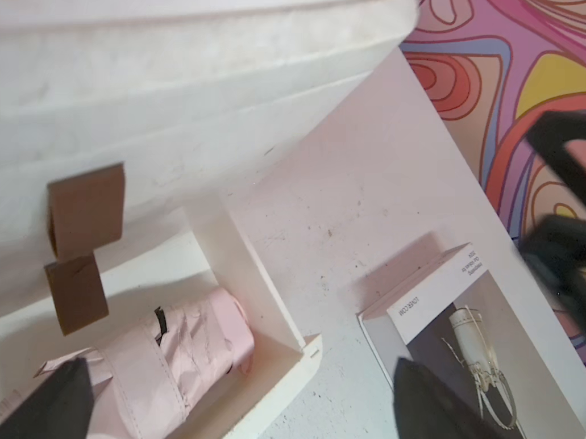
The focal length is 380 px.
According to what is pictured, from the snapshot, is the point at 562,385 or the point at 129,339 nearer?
the point at 129,339

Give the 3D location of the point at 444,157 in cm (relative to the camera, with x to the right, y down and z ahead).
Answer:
(21.9, -9.1, 59.7)

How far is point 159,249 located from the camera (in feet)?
1.033

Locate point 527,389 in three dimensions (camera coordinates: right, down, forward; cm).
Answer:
(22.5, 15.2, 43.7)

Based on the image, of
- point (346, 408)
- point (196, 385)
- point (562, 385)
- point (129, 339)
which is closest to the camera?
point (129, 339)

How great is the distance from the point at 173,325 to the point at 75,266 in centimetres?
11.3

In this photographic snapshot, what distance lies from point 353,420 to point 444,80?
0.546 m

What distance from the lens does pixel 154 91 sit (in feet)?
0.251

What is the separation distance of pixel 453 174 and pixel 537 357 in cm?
23.7

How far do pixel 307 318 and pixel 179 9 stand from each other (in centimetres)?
31.4

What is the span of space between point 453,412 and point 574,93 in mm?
621

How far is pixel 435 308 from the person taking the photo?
405 millimetres

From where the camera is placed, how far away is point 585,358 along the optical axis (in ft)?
2.090

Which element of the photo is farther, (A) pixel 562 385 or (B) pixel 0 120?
(A) pixel 562 385

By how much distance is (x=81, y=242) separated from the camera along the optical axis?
118 mm

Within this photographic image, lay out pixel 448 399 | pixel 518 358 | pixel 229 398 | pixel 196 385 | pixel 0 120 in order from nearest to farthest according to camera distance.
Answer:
pixel 0 120 < pixel 448 399 < pixel 196 385 < pixel 229 398 < pixel 518 358

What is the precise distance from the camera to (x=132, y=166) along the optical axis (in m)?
0.106

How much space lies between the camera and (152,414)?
0.236 meters

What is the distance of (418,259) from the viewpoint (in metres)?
0.484

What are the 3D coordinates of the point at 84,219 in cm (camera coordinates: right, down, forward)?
(-6.3, 0.0, 10.8)

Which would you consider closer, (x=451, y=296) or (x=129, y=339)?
(x=129, y=339)

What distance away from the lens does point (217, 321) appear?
10.98 inches

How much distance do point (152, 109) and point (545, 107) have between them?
0.651m
